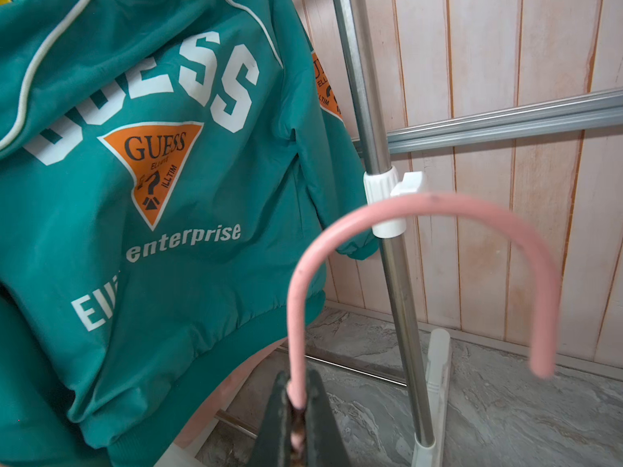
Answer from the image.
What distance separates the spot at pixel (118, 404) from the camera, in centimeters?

21.5 centimeters from the camera.

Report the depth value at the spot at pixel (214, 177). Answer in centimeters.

Looks like 27.0 centimeters.

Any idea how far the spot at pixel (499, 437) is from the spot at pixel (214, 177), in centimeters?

approx 49.9 centimeters

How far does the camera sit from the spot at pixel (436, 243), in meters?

0.508 meters or so.

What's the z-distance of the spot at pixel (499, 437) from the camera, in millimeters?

That's 395 millimeters.

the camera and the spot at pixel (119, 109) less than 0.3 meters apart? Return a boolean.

True

